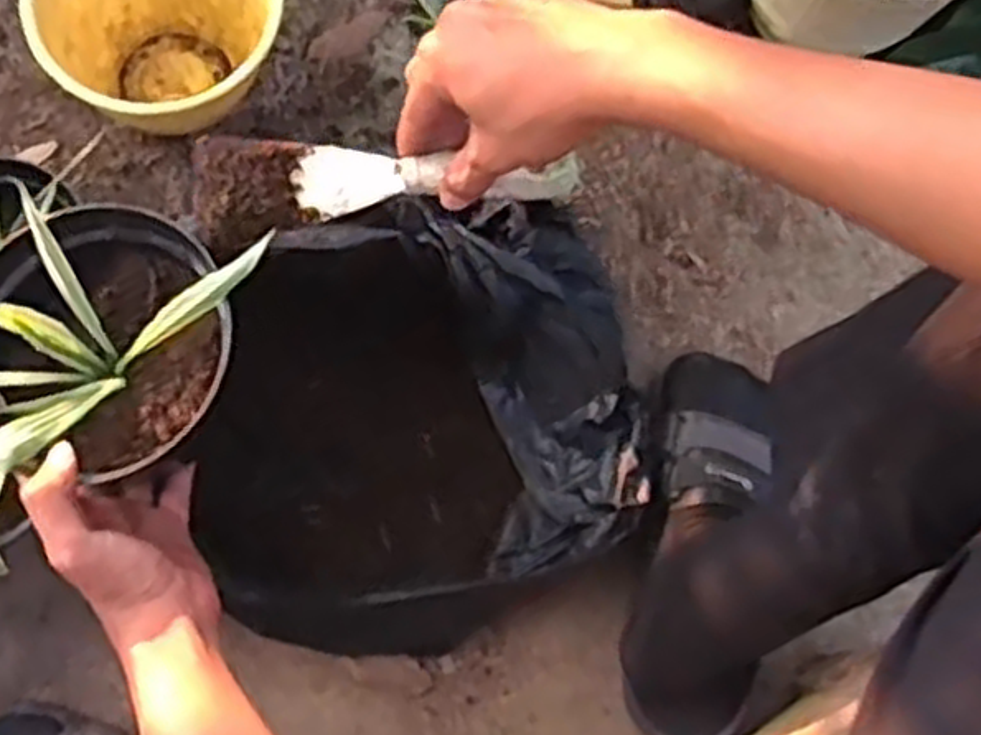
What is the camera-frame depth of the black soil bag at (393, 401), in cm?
77.1
